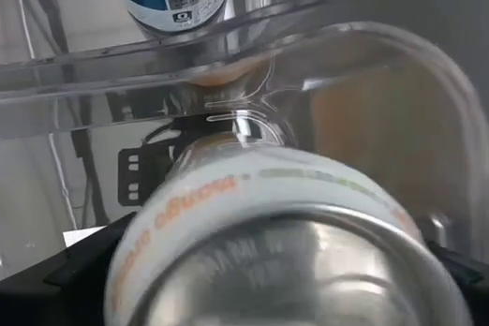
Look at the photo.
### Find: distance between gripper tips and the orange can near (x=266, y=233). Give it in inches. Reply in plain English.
The orange can near (x=266, y=233) sits 2.1 inches from the gripper's fingertips.

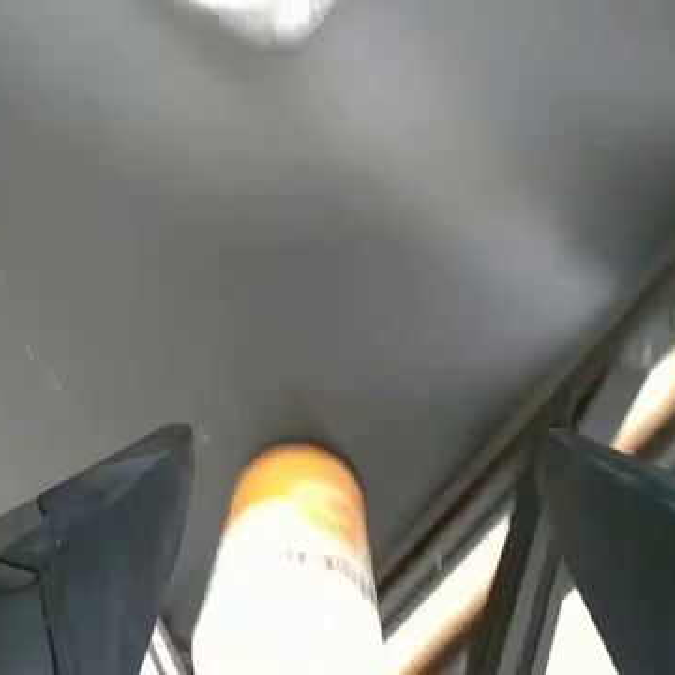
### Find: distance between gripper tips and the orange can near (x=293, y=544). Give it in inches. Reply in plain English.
The orange can near (x=293, y=544) sits 5.2 inches from the gripper's fingertips.

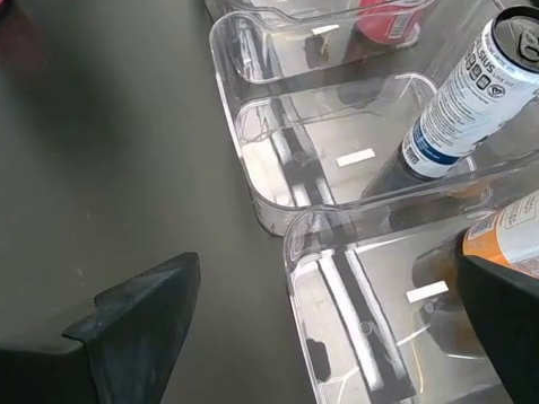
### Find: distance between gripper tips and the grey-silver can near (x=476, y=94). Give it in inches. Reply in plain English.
The grey-silver can near (x=476, y=94) sits 8.1 inches from the gripper's fingertips.

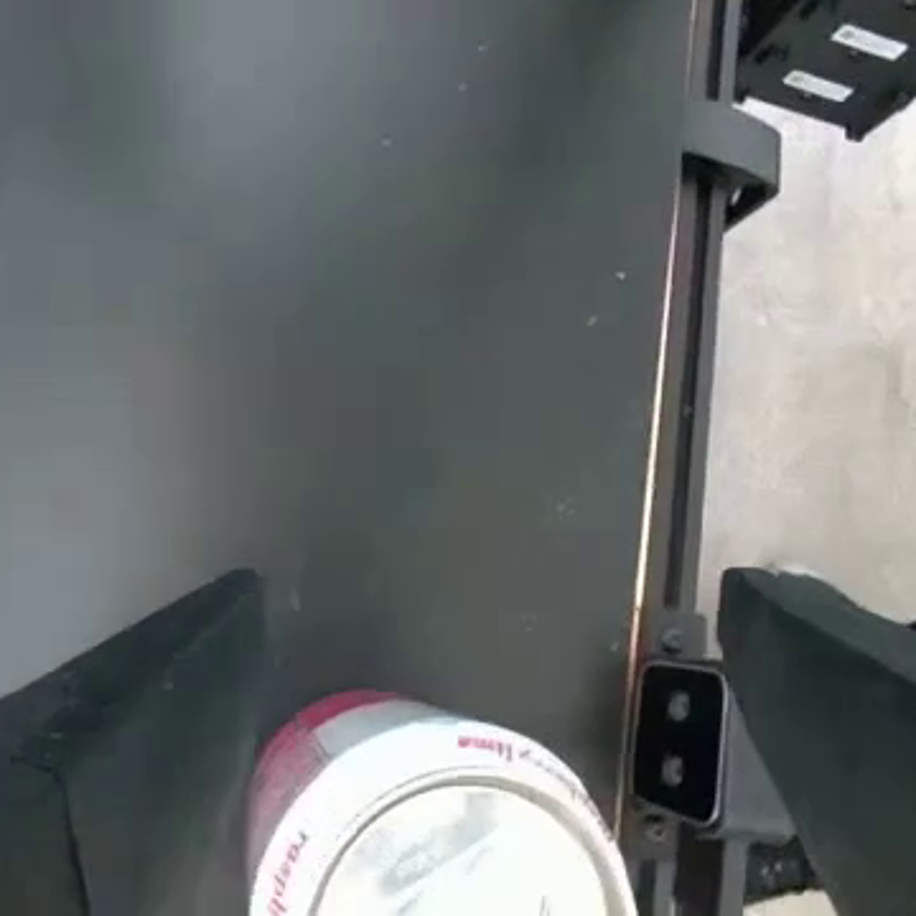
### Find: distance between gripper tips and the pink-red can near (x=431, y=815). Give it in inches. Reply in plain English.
The pink-red can near (x=431, y=815) sits 1.6 inches from the gripper's fingertips.

